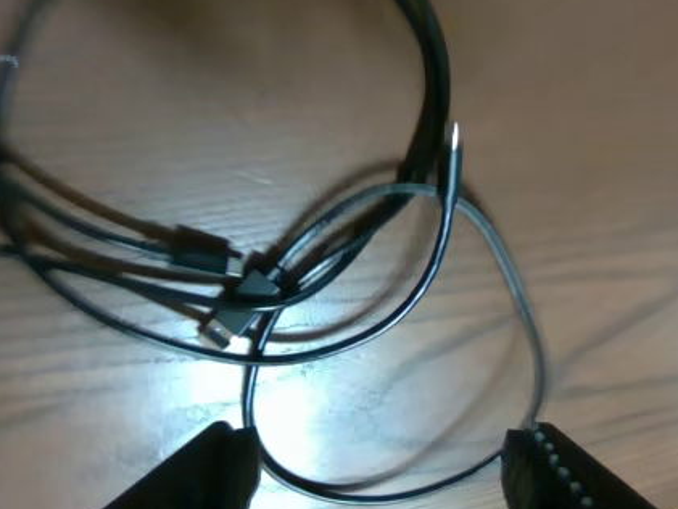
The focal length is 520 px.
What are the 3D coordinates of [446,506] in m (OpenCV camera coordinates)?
(0.057, 0.132, 0.266)

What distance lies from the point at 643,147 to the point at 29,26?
0.780 ft

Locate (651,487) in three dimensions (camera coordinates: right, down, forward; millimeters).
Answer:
(186, 139, 291)

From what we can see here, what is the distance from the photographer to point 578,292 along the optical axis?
0.239 metres

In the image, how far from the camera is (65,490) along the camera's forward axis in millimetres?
225

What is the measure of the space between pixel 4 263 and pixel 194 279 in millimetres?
64

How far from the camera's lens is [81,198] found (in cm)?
19.1

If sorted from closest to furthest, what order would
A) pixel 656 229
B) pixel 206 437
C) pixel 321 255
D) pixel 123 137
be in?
pixel 206 437 → pixel 123 137 → pixel 321 255 → pixel 656 229

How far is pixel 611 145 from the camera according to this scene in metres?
0.219

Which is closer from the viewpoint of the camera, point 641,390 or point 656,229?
point 656,229

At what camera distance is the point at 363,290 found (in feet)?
0.721

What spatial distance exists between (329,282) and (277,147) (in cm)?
5.7

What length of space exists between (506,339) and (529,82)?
11.4cm

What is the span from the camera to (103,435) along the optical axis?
220mm

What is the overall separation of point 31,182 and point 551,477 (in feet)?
0.606

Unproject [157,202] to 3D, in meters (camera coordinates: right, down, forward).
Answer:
(-0.065, -0.019, 0.195)

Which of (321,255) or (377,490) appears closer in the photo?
(321,255)

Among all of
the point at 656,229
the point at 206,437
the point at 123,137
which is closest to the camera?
the point at 206,437

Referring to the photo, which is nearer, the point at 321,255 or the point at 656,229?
the point at 321,255

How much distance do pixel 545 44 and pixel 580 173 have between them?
0.186 ft

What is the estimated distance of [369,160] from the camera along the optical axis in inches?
8.02

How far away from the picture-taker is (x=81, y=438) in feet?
0.717

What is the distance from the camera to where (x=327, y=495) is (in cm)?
24.9
